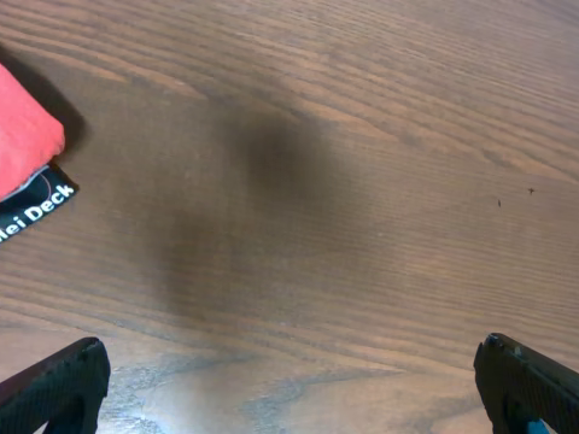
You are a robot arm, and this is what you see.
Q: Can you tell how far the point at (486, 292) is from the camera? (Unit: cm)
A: That's 31 centimeters.
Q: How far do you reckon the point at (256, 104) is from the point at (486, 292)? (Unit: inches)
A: ~9 inches
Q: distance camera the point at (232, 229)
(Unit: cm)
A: Estimated at 28 centimeters.
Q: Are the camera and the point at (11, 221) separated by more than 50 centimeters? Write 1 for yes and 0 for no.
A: 0
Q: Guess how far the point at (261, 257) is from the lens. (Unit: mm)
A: 278 millimeters from the camera.
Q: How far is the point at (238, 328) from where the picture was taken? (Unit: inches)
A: Its depth is about 10 inches.
